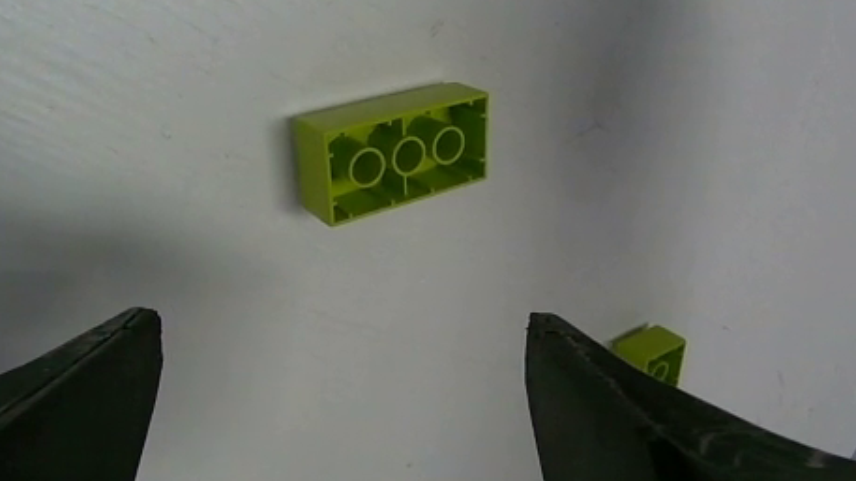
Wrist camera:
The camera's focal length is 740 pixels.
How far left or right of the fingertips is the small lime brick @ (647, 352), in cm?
Right by 14.8cm.
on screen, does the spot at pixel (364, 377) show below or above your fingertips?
Below.
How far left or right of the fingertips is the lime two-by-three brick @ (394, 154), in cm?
Right by 1.4cm.
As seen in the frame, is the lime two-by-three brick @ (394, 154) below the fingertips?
No.
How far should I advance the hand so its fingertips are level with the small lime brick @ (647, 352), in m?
0.114m.
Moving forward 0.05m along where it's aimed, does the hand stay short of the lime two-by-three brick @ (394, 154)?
Yes.
